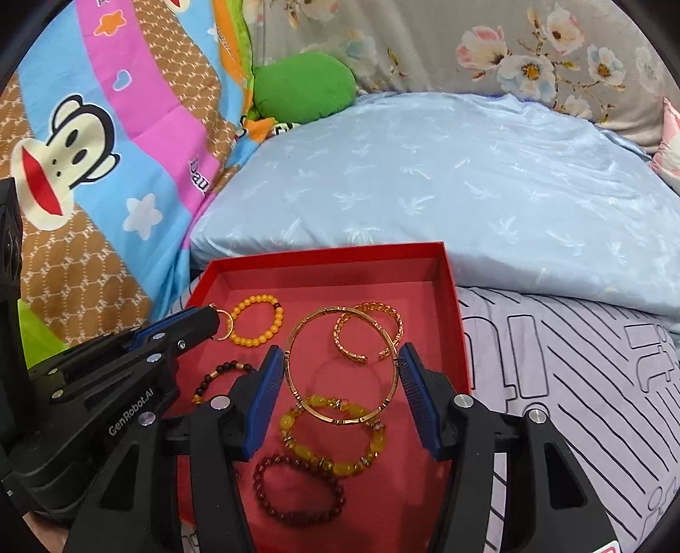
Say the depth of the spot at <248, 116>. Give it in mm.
603 millimetres

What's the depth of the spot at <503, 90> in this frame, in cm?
57.4 centimetres

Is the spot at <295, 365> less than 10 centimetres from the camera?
No

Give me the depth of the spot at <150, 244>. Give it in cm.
28.8 centimetres

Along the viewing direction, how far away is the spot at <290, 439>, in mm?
168 millimetres

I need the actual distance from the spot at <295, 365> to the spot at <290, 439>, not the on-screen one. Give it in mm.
66 millimetres

